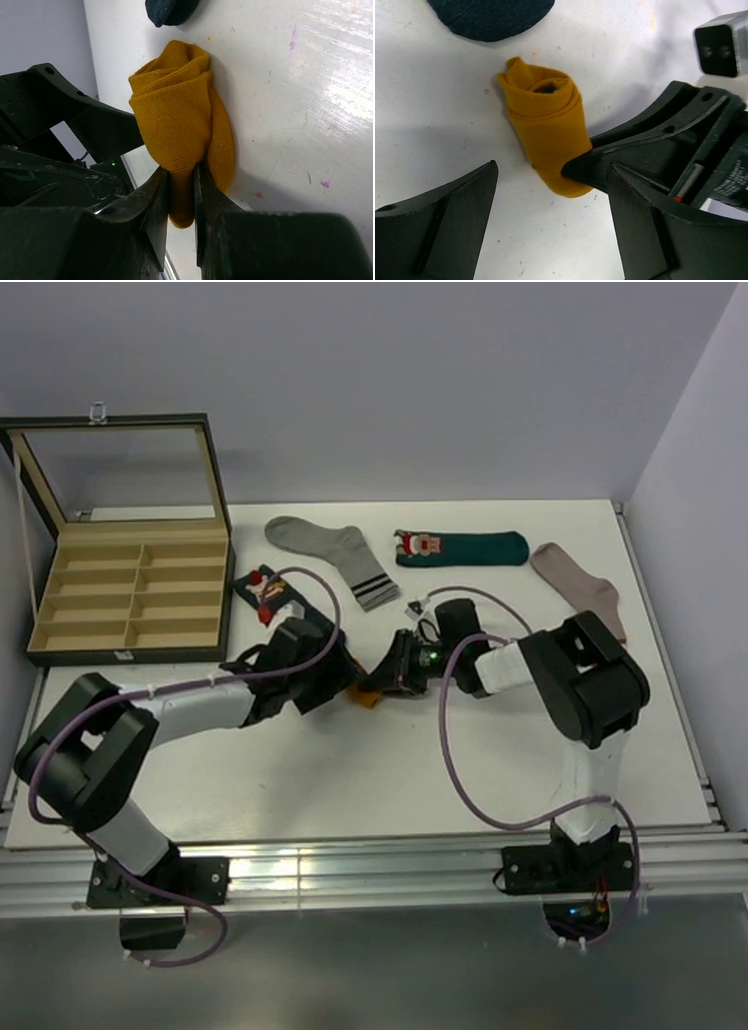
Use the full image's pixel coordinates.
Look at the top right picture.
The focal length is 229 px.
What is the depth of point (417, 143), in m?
0.134
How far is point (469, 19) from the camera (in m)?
0.118
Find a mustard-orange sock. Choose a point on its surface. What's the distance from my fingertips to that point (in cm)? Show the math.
Where the fingertips would meet: at (551, 168), depth ≈ 14.9 cm
Mustard-orange sock: at (544, 125), depth ≈ 14.1 cm
Forward = object depth - fingertip depth = 14.1 - 14.9 = -0.8 cm
Right of the fingertips ≈ -0.4 cm
Down from the fingertips ≈ -2.7 cm
Straight-line distance = sqrt(forward^2 + right^2 + down^2) = sqrt((-0.8)^2 + (-0.4)^2 + (-2.7)^2) = 2.8 cm
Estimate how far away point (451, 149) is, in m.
0.148
